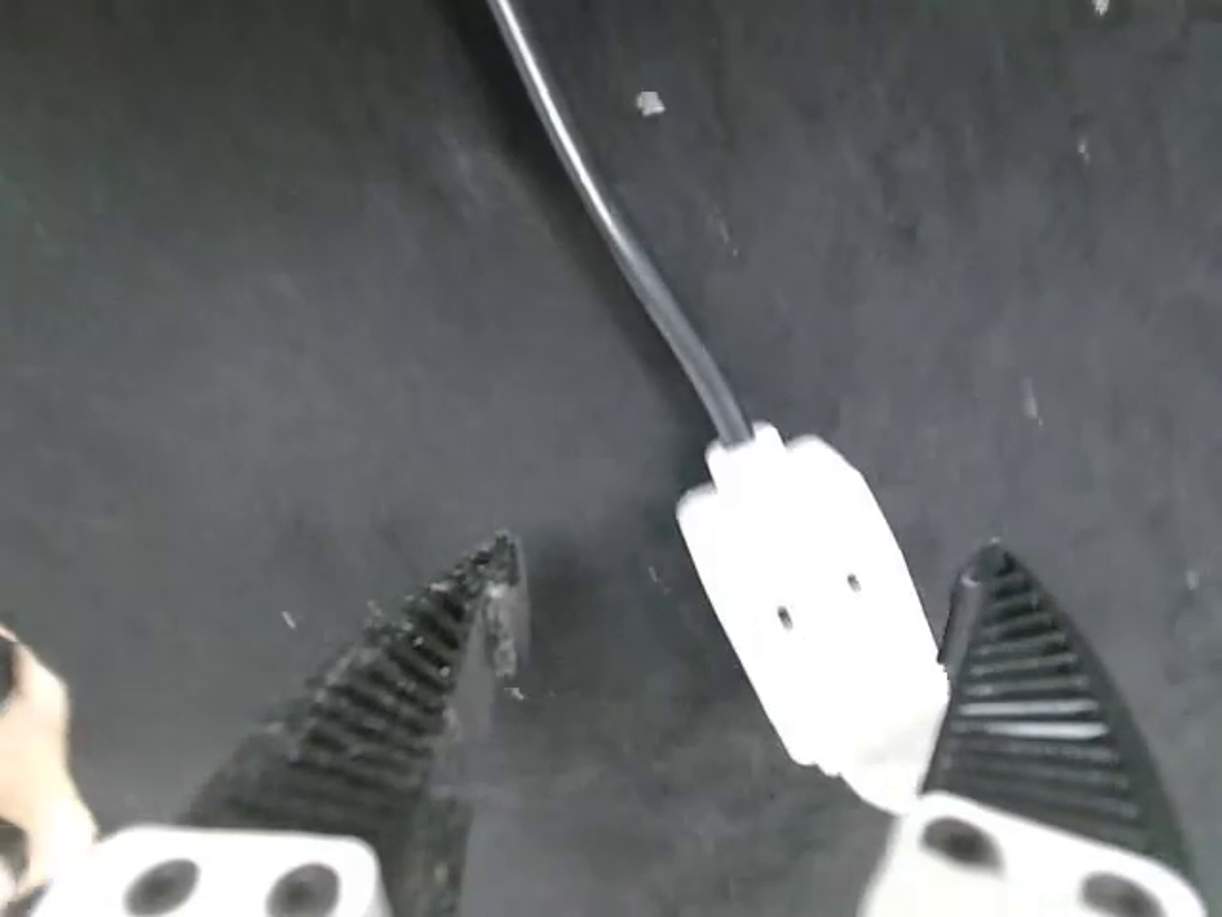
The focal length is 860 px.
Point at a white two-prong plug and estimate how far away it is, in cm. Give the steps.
Position in the image: (791, 543)
Opposite edges: (742, 660), (909, 576)
Size in the image = sqrt((909 - 742)^2 + (660 - 576)^2) = 187 px
Physical size ≈ 3.0 cm
Distance = focal length * physical size / size in the image = 860 * 3.0 / 187 = 13.8 cm
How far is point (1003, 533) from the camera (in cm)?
15.5
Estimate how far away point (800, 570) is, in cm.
13.6
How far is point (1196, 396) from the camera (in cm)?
14.4
